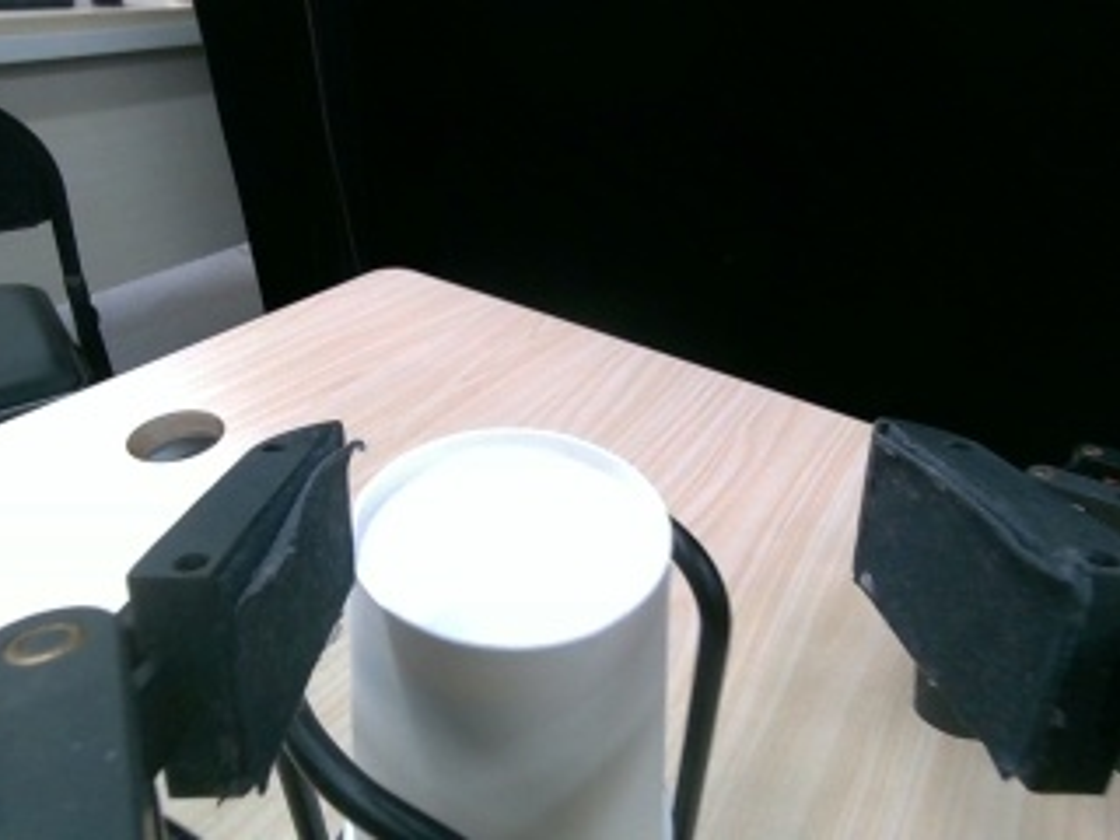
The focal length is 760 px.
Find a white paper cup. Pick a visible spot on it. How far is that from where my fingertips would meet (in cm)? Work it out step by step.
Where the fingertips would meet: pixel (597, 470), depth ≈ 11.4 cm
White paper cup: pixel (512, 526), depth ≈ 14.4 cm
Ahead = object depth - fingertip depth = 14.4 - 11.4 = 3.0 cm
Right of the fingertips ≈ -1.3 cm
Down from the fingertips ≈ 1.3 cm
Straight-line distance = √(ahead² + right² + down²) = √(3.0² + (-1.3)² + 1.3²) = 3.5 cm
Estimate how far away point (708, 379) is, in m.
0.480
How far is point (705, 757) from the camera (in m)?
0.178
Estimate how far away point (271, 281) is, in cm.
145.5
